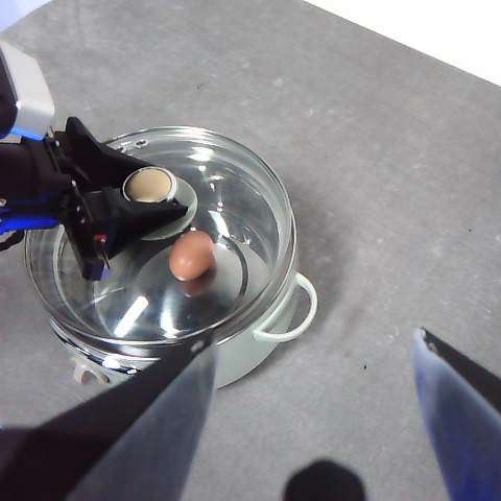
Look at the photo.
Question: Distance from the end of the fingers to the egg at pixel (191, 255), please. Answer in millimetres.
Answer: 375 mm.

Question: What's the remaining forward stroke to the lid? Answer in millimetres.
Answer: 377 mm.

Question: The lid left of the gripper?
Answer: Yes.

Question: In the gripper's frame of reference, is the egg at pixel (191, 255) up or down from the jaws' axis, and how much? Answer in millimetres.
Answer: 109 mm down.

